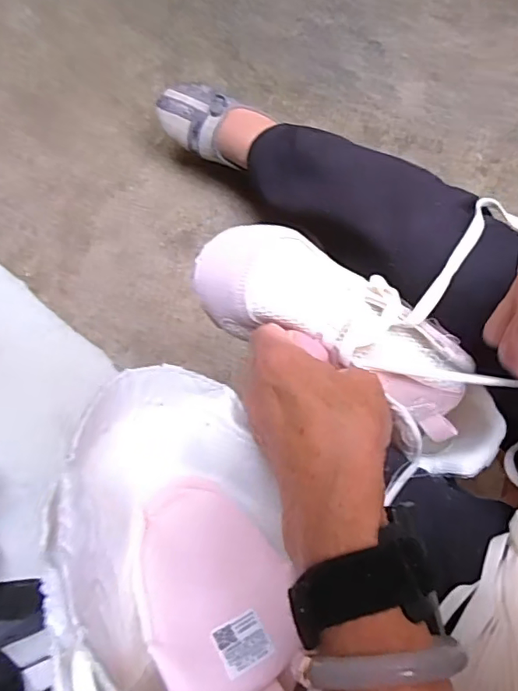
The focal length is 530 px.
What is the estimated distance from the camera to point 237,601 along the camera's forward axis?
11.17 inches

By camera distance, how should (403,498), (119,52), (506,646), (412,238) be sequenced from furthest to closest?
(119,52) → (412,238) → (403,498) → (506,646)

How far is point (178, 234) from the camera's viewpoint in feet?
2.41

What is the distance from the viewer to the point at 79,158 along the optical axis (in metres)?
0.78

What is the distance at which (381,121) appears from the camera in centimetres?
74.1

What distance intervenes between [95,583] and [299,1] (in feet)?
2.72

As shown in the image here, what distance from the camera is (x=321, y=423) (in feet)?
0.74

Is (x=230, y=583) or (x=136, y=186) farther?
(x=136, y=186)

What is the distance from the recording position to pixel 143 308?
0.72m

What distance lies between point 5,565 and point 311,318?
1.849 feet

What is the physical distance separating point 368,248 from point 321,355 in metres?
0.12

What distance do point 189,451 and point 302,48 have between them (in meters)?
0.68

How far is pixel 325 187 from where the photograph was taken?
0.47 m

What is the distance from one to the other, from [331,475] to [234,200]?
59.5cm

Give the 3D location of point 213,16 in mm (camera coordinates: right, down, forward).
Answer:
(-58, -481, 796)

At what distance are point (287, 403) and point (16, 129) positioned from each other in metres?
0.73

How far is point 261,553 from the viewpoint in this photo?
30.0 centimetres

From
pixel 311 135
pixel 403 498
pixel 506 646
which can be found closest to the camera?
pixel 506 646

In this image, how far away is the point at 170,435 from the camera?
316 millimetres

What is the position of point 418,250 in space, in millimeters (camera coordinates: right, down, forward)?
(111, -64, 347)

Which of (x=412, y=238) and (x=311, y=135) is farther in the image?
(x=311, y=135)

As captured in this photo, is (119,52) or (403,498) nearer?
(403,498)

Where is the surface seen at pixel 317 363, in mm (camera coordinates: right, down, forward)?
(31, 9, 256)
